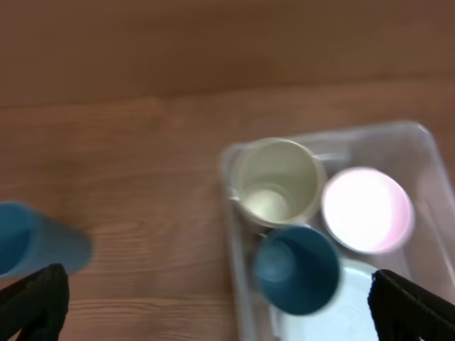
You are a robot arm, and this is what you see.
Input: Is the container @ <392, 147> less than 20 cm from where the fingers end? True or false?
Output: False.
Input: Is the beige cup @ <279, 174> rightward of where the gripper currently is? True or false?
Output: True.
Input: Relative to my fingertips, how far to the side is the blue cup @ <19, 241>? Measure in cm.
Output: 28.4 left
Input: How far in front of the tool tip does the beige cup @ <279, 174> sit along the tool axis, ignoring sideways offset? Measure in cm. Leave out the unit.
Output: 30.5
Input: if the hand moves 50 cm straight ahead, does it still fall short of the blue cup @ <19, 241>
True or false?
Output: False.
